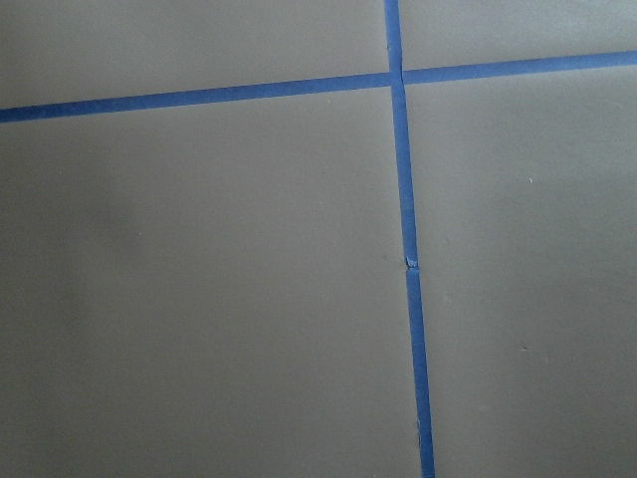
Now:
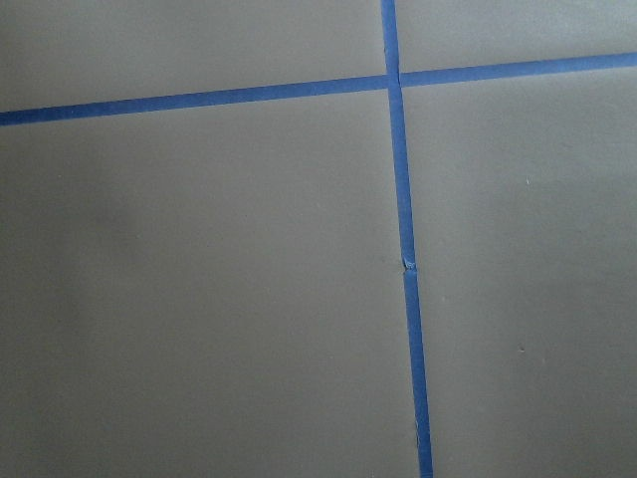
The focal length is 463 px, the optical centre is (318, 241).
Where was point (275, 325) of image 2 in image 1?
[276, 323]
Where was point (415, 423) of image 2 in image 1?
[417, 422]
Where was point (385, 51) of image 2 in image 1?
[388, 48]
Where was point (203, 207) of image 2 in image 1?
[205, 205]
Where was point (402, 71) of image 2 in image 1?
[405, 68]
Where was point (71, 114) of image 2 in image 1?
[71, 111]
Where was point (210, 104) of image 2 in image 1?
[212, 101]
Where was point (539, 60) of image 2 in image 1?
[543, 58]
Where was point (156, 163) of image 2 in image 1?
[158, 161]
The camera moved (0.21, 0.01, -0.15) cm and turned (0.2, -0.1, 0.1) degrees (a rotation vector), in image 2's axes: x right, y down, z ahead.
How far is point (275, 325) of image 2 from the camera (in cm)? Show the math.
In image 1: (276, 323)
Lens distortion: small
With the camera's turn undone = (276, 323) rotated by (-0.2, 0.1, -0.1) degrees = (277, 325)
Parallax in x = 277 - 275 = 2 px, too small to triangulate
Depth by eye ≈ 34.8 cm
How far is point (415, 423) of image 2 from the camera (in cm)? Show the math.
In image 1: (417, 422)
Lens distortion: small
With the camera's turn undone = (417, 422) rotated by (-0.2, 0.1, -0.1) degrees = (418, 424)
Parallax in x = 418 - 415 = 3 px, too small to triangulate
Depth by eye ≈ 35.0 cm
